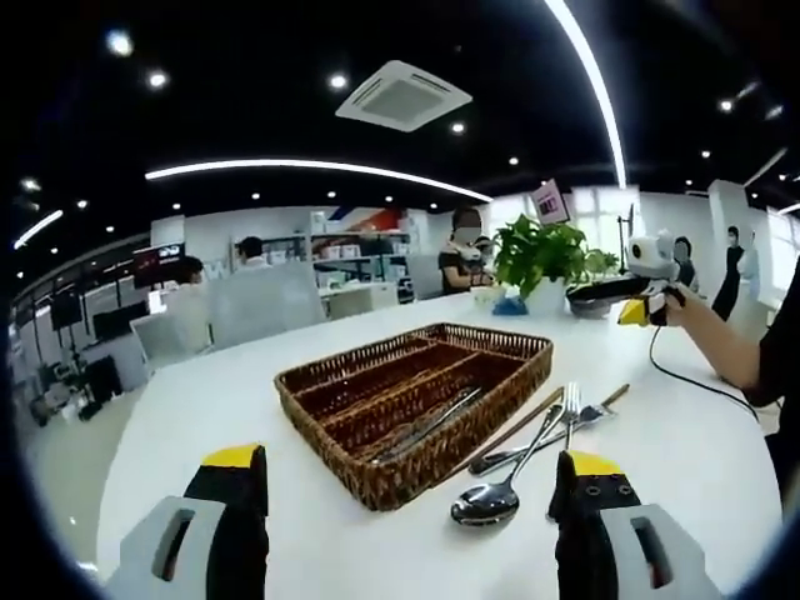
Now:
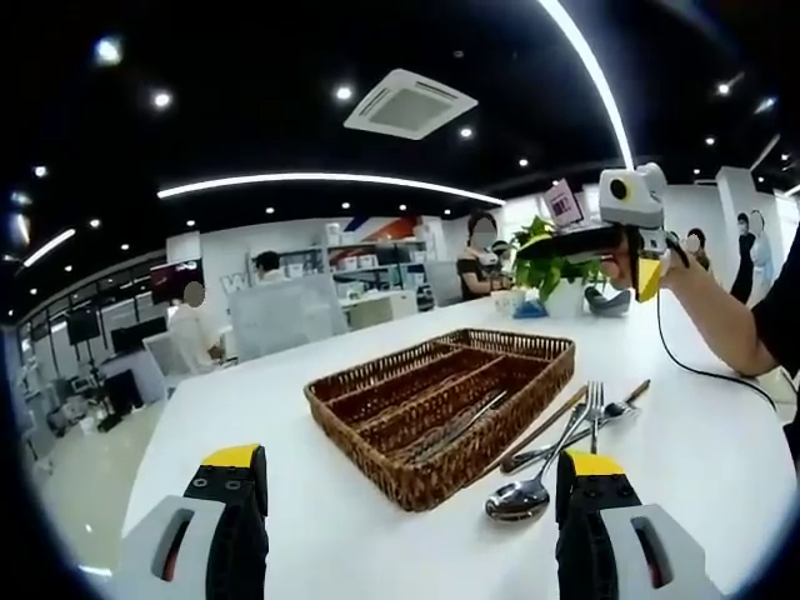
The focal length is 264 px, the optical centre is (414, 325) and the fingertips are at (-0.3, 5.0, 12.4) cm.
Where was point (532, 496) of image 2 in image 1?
[500, 500]
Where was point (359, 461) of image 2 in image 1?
[325, 457]
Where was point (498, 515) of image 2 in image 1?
[463, 520]
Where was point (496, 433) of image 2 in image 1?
[466, 432]
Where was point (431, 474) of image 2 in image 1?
[395, 474]
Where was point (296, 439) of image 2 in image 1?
[265, 431]
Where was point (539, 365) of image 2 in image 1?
[515, 364]
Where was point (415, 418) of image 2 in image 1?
[384, 413]
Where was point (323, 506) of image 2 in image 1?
[288, 502]
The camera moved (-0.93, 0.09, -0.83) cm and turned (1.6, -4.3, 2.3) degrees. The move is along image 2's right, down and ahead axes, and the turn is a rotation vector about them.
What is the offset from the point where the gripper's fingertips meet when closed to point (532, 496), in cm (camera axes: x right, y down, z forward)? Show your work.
Match in image 1: (500, 500)
Lens distortion: too large to triangulate
Depth by eye ≈ 14.5 cm
Right of the camera ≈ 8.4 cm
Down from the camera ≈ 12.1 cm
From the fingertips = (right, down, depth) - fingertips = (8.4, 12.1, 14.5) - (-0.3, 5.0, 12.4) = (8.7, 7.1, 2.1) cm
Between the fingers? no
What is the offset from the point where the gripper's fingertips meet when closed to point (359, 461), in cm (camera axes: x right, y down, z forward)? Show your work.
Match in image 1: (325, 457)
Lens distortion: too large to triangulate
Depth by eye ≈ 22.3 cm
Right of the camera ≈ -5.2 cm
Down from the camera ≈ 13.0 cm
From the fingertips = (right, down, depth) - fingertips = (-5.2, 13.0, 22.3) - (-0.3, 5.0, 12.4) = (-4.9, 8.0, 9.9) cm
Between the fingers? no
